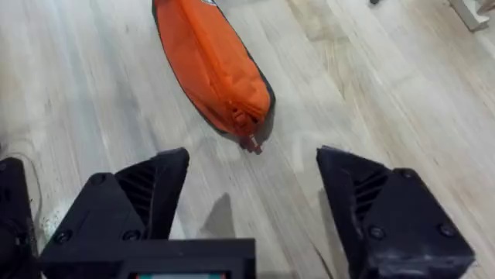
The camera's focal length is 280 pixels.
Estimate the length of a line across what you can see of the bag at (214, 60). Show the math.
Real span ≈ 8.1 cm
Endpoints: (180, 83), (242, 43)
Span in pixels = √((242 − 180)² + (83 − 43)²) = 74 px
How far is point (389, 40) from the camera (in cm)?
35.0
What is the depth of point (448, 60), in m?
0.34
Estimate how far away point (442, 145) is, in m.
0.31
